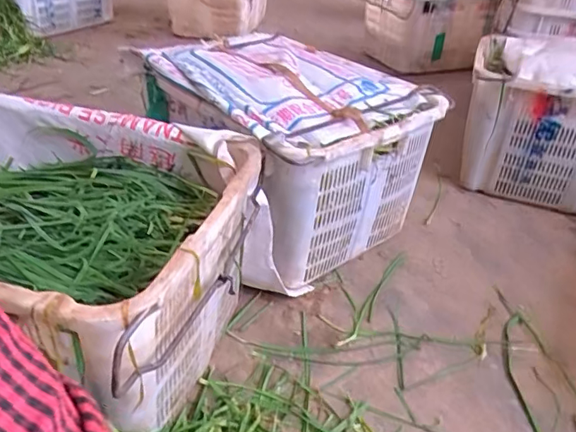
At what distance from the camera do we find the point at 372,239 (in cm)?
120.4

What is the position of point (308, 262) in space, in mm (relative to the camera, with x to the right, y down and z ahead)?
(42, 96, 1048)

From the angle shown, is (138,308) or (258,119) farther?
(258,119)

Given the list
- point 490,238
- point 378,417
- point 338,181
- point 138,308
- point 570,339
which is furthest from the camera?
point 490,238

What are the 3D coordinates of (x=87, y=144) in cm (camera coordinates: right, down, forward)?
(-38.2, -13.5, 96.7)

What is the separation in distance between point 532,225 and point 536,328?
43.8cm

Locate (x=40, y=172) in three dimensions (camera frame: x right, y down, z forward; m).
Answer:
(-0.474, -0.083, 0.972)

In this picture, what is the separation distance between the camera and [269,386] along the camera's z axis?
88.9cm

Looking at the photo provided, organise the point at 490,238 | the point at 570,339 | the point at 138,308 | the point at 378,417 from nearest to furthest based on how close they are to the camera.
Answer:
the point at 138,308
the point at 378,417
the point at 570,339
the point at 490,238

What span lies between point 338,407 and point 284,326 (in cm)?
20.1

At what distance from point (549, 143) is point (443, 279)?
58.1 centimetres

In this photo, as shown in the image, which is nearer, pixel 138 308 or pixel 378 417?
pixel 138 308

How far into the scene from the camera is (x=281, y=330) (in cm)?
100.7

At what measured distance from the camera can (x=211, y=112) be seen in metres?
0.969

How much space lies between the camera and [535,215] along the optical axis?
57.32 inches

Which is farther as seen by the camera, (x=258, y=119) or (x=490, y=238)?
(x=490, y=238)

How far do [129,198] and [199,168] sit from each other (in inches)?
5.33

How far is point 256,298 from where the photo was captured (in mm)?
1073

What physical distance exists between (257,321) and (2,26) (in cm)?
182.8

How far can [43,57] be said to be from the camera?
2117 millimetres

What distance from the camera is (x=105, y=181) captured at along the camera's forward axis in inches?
35.06

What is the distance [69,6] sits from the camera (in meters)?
2.324

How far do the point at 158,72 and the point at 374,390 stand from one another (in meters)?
0.757
